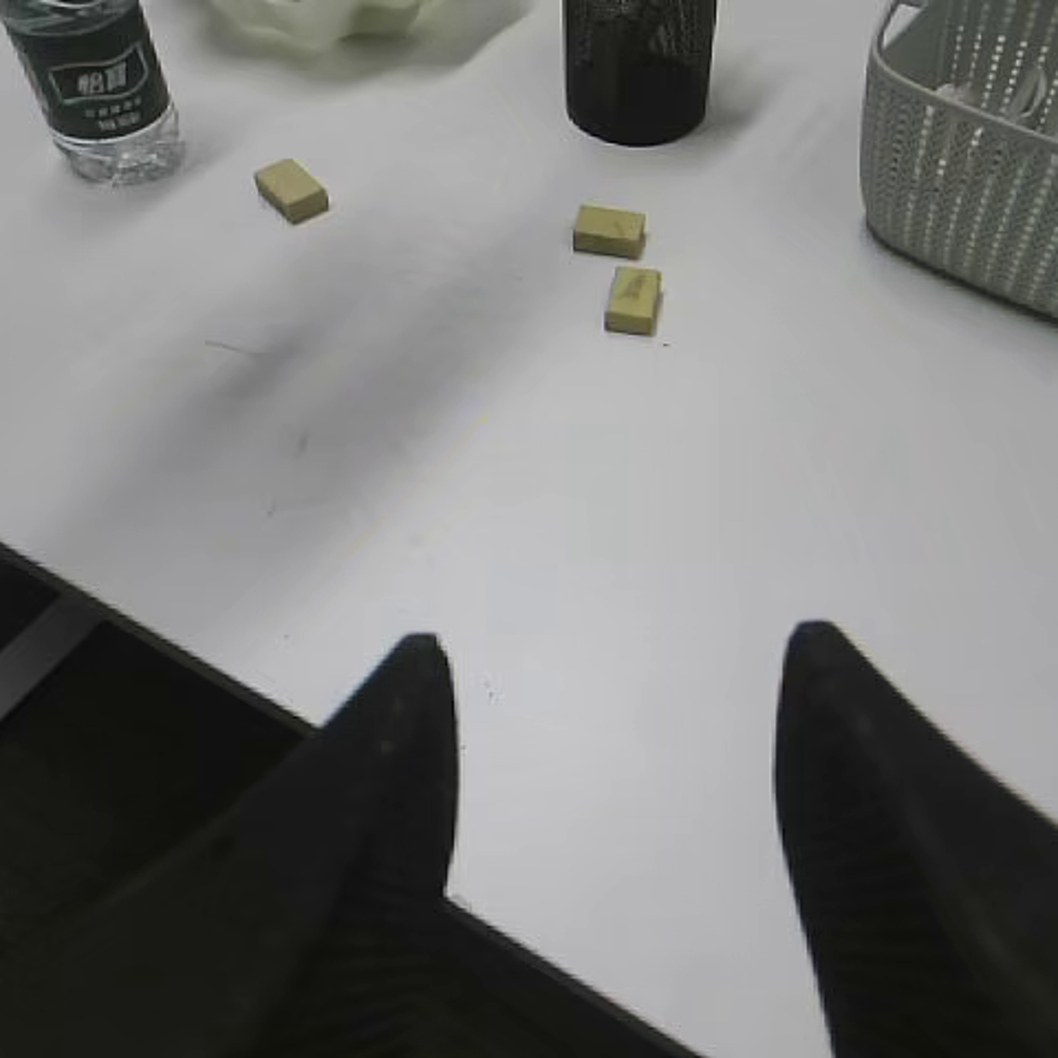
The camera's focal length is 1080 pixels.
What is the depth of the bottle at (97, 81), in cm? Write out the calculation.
Physical size ≈ 5.4 cm
Edge pixels: (41, 101), (158, 61)
Size in pixels = √((158 − 41)² + (101 − 61)²) = 124 px
Depth = focal length × physical size ÷ size in pixels = 1080 × 5.4 ÷ 124 = 47.0 cm
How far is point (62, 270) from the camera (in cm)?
49.6
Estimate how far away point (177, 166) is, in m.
0.54
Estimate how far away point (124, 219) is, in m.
0.52
